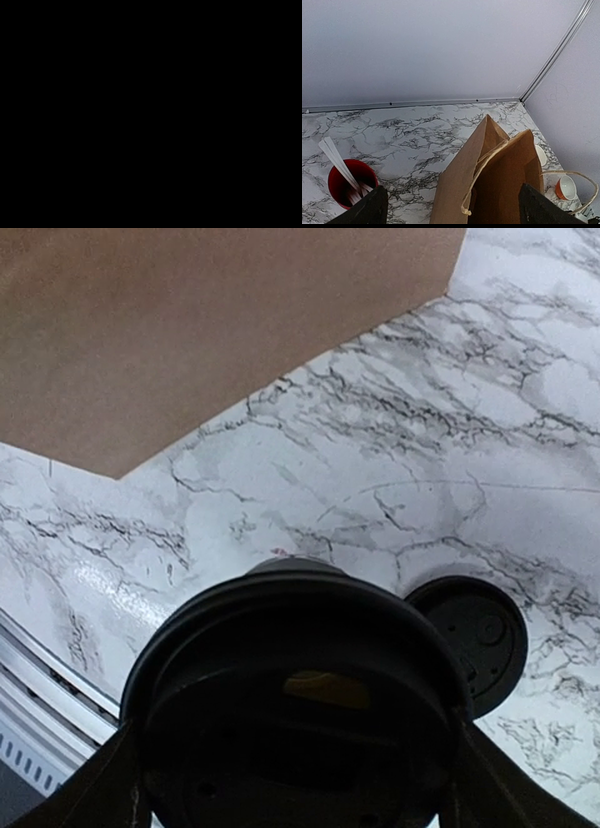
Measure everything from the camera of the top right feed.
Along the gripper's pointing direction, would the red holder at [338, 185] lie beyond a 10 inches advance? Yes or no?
no

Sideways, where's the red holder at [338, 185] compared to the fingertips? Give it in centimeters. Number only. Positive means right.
-25.7

